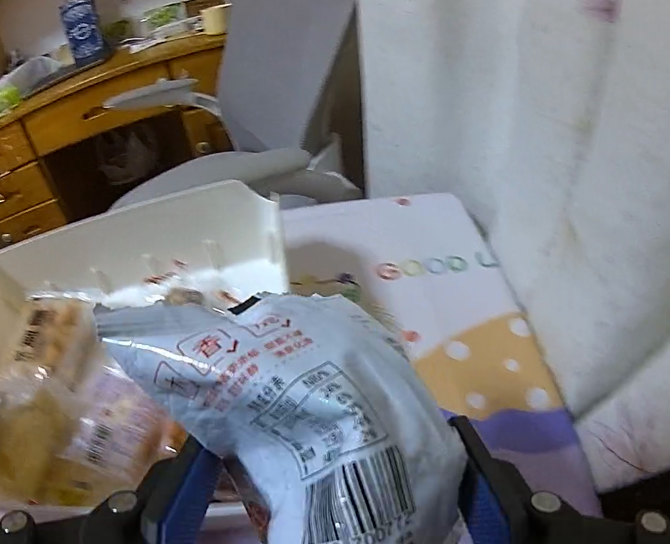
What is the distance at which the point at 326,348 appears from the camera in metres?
0.087

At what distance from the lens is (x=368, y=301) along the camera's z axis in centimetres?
32.3

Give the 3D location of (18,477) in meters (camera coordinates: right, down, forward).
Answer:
(-0.205, 0.124, 0.171)

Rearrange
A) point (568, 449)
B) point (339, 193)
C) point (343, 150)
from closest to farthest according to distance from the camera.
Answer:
point (568, 449)
point (339, 193)
point (343, 150)

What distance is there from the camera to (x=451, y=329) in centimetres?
29.7

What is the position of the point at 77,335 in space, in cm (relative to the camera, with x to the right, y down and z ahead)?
(-21.4, 4.7, 28.0)

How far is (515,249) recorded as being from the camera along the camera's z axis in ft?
1.025

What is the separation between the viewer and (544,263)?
0.868 ft

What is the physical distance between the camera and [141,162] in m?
1.353

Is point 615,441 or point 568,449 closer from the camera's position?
point 615,441

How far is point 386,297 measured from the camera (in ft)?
1.062

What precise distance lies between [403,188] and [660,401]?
1.265 ft

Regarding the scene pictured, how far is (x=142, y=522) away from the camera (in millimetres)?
60

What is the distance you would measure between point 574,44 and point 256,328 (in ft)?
0.743

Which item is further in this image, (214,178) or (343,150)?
(343,150)

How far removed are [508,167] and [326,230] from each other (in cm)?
18.1

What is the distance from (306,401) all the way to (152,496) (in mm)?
39

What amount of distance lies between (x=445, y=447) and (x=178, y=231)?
0.297 m

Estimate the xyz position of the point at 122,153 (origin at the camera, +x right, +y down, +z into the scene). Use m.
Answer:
(-0.807, -0.473, 1.340)

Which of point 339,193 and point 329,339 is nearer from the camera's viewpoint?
point 329,339

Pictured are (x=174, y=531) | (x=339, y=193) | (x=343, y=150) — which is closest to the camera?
(x=174, y=531)

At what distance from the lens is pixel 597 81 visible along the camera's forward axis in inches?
6.38

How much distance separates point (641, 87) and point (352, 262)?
0.886ft
